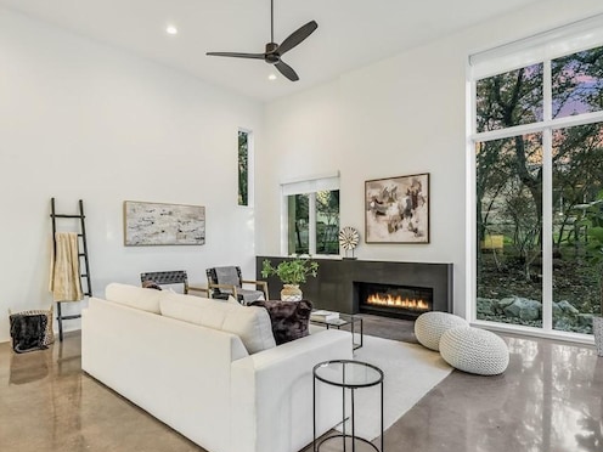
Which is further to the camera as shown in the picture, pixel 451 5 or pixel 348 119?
pixel 348 119

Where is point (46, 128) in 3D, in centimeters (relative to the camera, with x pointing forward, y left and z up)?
(464, 338, 129)

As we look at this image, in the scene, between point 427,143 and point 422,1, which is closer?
point 422,1

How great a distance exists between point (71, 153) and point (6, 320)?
230cm

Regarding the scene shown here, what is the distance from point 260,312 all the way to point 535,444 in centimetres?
185

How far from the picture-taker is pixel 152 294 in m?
2.81

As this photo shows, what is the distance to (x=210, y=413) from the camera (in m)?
2.04

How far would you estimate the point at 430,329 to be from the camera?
4116 mm

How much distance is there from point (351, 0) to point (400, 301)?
13.9ft

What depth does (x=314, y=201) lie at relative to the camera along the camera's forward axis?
7239 millimetres

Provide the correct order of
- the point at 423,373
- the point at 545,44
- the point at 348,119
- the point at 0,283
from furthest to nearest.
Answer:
the point at 348,119, the point at 545,44, the point at 0,283, the point at 423,373

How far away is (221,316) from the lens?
87.8 inches

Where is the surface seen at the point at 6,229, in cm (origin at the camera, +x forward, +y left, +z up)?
(427, 366, -4)

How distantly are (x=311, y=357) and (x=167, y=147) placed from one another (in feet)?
16.3

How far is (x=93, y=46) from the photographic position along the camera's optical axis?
515cm

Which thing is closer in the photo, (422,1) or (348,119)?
(422,1)

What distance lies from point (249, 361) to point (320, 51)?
5.16m

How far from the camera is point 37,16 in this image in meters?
4.56

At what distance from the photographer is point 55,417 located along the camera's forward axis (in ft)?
7.95

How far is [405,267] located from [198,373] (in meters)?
4.09

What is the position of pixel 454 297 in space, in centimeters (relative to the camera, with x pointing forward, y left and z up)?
(533, -213, -101)

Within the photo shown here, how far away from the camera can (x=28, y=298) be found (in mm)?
4420

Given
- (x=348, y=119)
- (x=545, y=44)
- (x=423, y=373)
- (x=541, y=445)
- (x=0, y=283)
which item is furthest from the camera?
(x=348, y=119)
